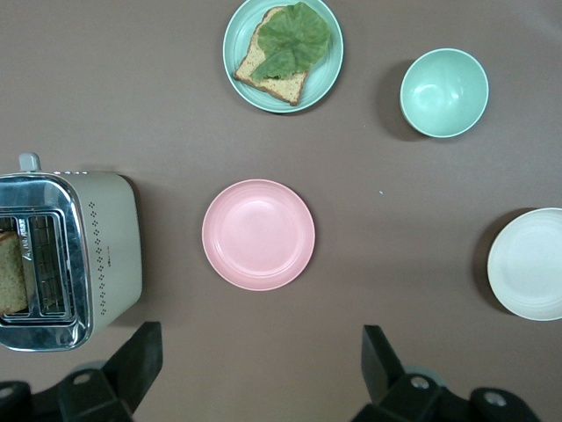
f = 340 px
1. What's the depth of the pale pink plate at column 258, row 234 in this frame? Reply in plain English.
24.3 in.
2. What's the z-distance of point column 273, row 32 from the camera? Reply in plain English.
I'd say 21.7 in.
3. How much distance separates the camera from point column 372, row 408? Reply in plain English.
The depth is 3.4 in.
